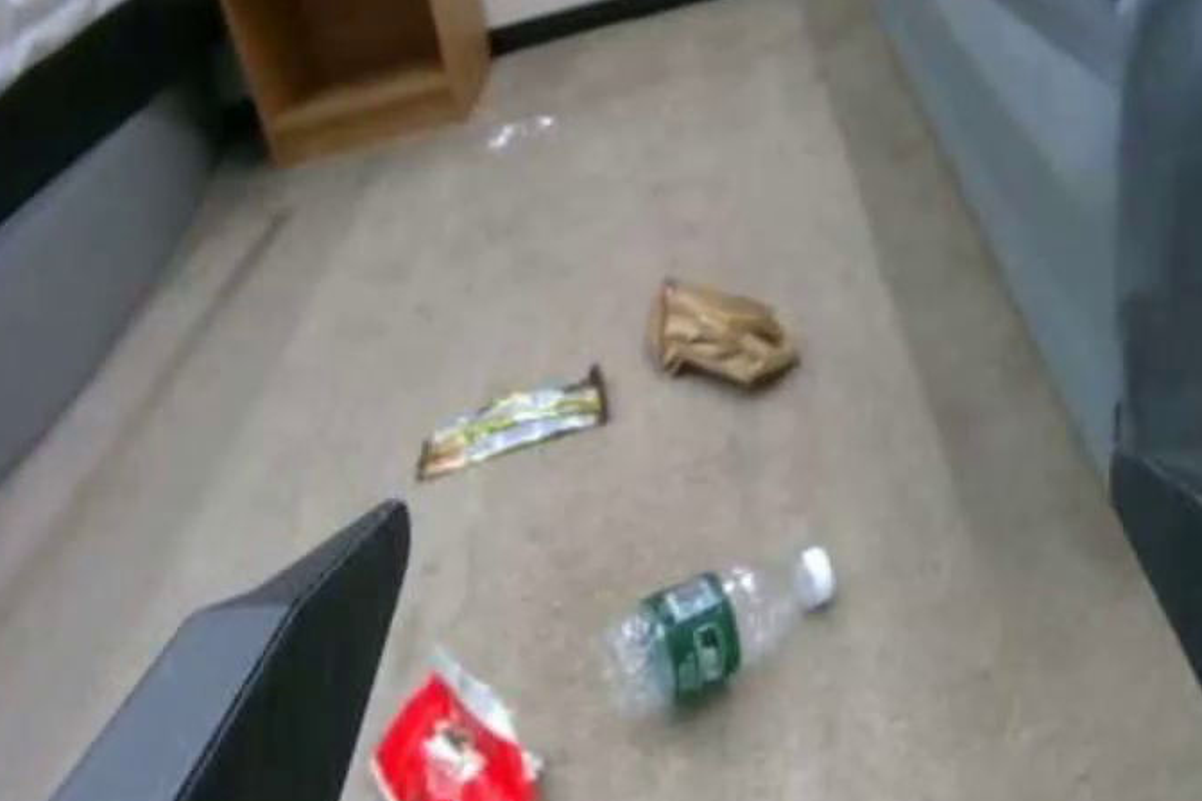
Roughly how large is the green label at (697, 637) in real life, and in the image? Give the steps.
Physical size ≈ 5.0 cm
Edge pixels: (666, 648), (735, 624)
Size in the image = √((735 - 666)² + (648 - 624)²) = 73 px
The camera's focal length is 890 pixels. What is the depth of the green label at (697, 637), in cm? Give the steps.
Depth = focal length × physical size / size in the image = 890 × 5.0 / 73 = 61.0 cm
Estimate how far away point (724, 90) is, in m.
1.531
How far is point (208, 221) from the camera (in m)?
1.616
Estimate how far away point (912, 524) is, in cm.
72.5
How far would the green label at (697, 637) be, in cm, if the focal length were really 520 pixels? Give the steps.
Depth = focal length × physical size / size in the image = 520 × 5.0 / 73 = 35.6 cm
